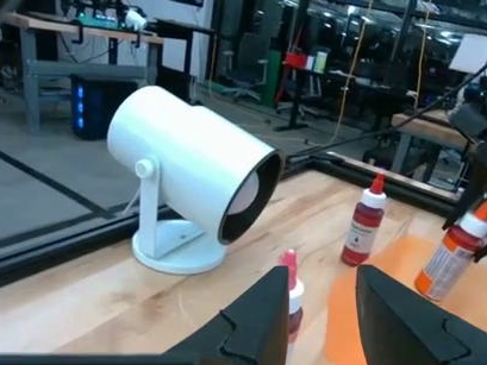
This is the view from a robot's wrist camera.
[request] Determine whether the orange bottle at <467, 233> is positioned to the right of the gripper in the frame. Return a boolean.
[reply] True
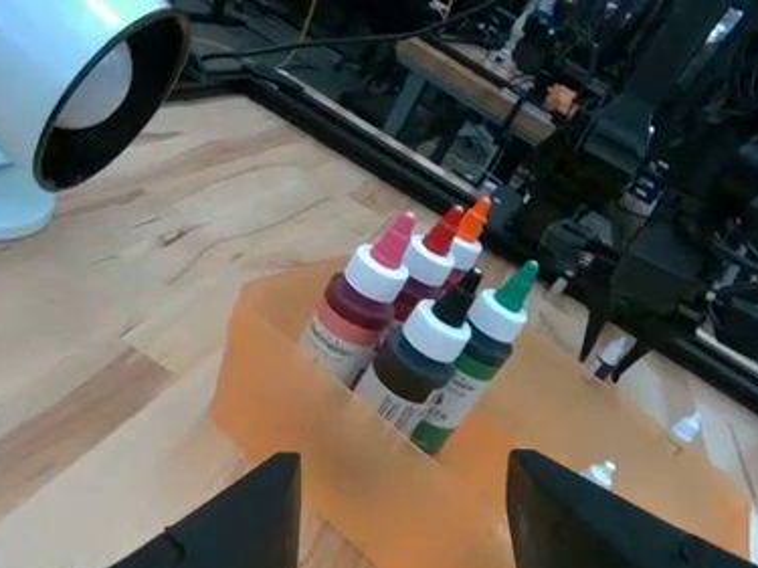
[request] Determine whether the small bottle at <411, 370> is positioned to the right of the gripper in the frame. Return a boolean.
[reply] True
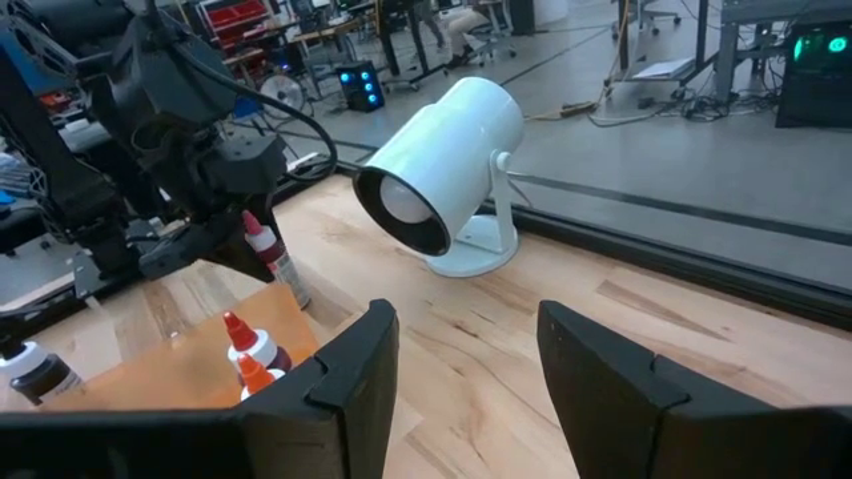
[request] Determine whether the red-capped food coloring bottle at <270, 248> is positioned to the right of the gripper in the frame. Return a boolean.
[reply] False
